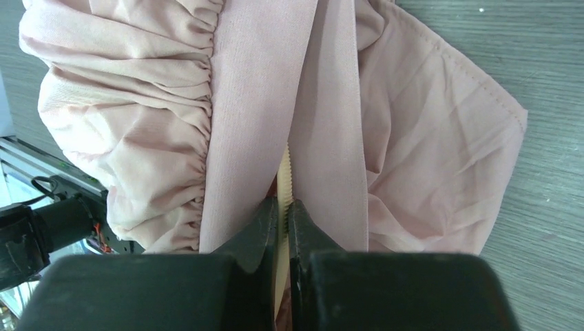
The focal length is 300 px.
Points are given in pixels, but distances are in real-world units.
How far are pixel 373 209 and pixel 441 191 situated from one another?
43 millimetres

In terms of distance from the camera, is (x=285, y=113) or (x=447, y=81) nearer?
(x=285, y=113)

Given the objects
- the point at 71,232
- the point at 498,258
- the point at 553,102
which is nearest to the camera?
the point at 553,102

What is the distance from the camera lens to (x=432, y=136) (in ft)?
0.585

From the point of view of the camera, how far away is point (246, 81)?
12.2 cm

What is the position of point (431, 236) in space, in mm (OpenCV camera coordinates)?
(89, 42, 184)

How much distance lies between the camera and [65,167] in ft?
1.487

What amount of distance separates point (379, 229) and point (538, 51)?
12.5 centimetres

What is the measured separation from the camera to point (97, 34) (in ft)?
0.400

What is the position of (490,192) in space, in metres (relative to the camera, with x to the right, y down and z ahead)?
(0.117, 0.013, 0.171)

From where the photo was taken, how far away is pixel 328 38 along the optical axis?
5.29 inches

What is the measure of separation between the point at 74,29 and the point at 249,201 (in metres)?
0.101

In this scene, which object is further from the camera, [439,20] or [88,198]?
[88,198]

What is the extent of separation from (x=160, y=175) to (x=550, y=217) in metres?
0.210

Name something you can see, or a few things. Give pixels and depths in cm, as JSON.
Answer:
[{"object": "thin cream ridged strip", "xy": [284, 169], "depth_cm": 12.9}]

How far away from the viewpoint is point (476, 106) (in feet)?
0.541

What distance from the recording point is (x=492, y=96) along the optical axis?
162 mm

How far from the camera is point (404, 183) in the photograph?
0.188 meters
